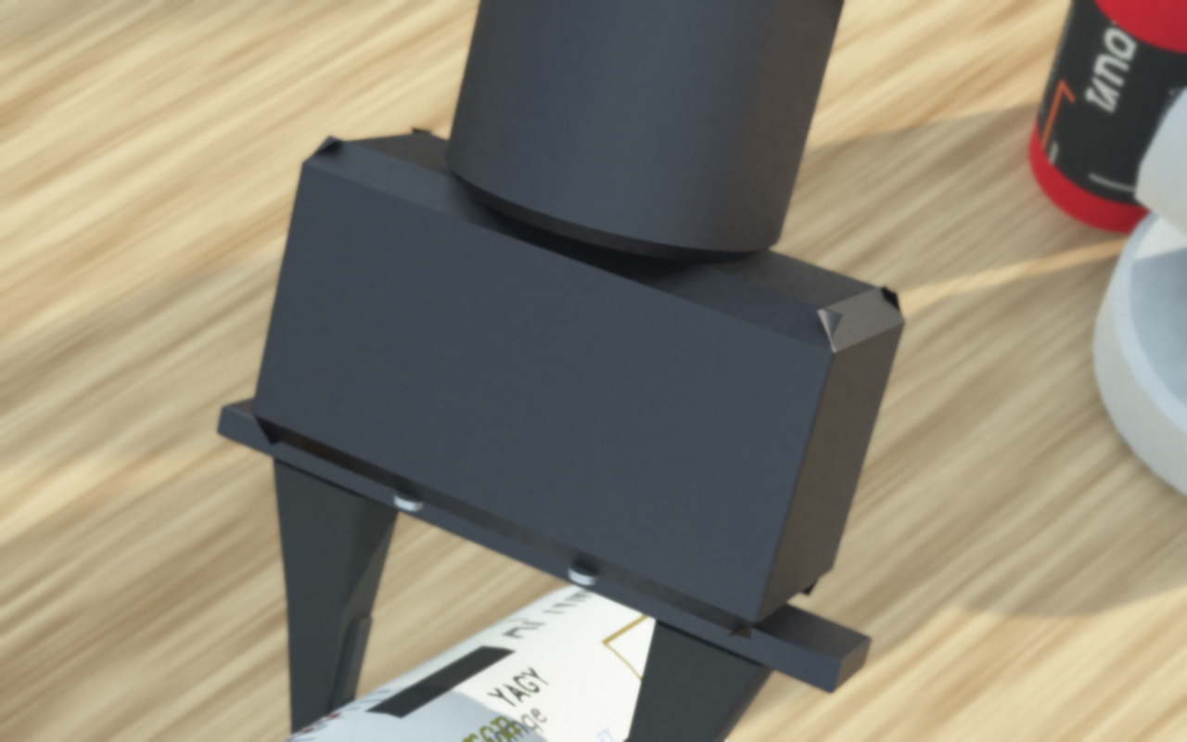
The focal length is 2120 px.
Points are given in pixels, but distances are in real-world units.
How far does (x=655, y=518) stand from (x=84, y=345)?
1.187 feet

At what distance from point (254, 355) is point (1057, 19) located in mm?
297

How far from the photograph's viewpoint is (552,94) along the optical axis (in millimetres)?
318

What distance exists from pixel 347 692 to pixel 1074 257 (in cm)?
36.3

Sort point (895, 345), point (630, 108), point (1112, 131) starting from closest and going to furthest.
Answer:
1. point (630, 108)
2. point (895, 345)
3. point (1112, 131)

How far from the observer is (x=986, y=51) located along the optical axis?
718mm

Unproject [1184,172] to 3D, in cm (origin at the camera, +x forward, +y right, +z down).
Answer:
(56.0, 15.6, -5.2)

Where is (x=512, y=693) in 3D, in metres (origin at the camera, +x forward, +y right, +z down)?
(0.370, -0.014, 0.056)

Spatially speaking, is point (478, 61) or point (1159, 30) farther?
point (1159, 30)

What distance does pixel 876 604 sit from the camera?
0.608 m

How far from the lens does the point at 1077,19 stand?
62.9cm

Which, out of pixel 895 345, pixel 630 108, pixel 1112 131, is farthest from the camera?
pixel 1112 131

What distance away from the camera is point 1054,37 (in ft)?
2.366

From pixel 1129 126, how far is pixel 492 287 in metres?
0.351

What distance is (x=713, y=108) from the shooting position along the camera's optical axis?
31.6cm

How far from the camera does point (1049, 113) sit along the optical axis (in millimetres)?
665

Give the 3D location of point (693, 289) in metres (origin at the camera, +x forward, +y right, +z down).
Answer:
(0.325, 0.015, -0.012)

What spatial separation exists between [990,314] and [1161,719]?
139 millimetres

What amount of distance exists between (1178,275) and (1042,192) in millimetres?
72

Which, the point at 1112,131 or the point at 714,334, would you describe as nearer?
the point at 714,334

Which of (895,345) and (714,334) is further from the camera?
(895,345)

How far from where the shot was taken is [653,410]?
1.082 ft

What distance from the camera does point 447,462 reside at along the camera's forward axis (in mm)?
348
